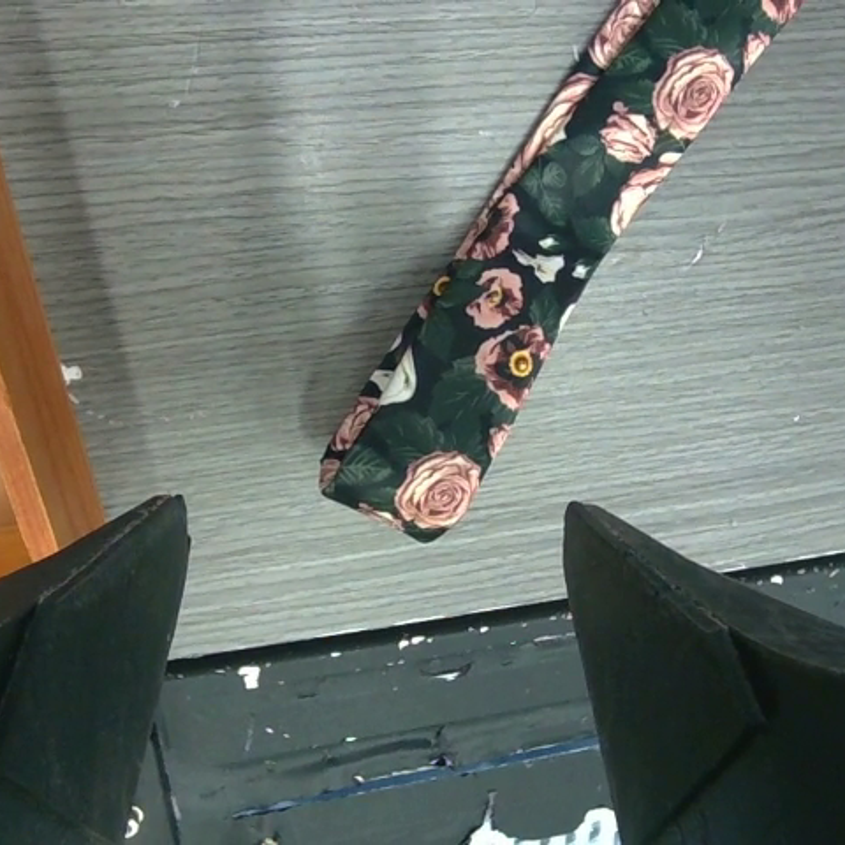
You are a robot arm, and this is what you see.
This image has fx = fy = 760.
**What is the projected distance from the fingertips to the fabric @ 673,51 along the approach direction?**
To be level with the fabric @ 673,51, the gripper must still advance 122 millimeters.

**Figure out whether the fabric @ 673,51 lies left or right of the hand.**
With respect to the fingers, the fabric @ 673,51 is located on the right.

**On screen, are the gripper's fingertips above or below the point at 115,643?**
The gripper's fingertips appear above the point at 115,643 in the photo.

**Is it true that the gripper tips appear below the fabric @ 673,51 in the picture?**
Yes.

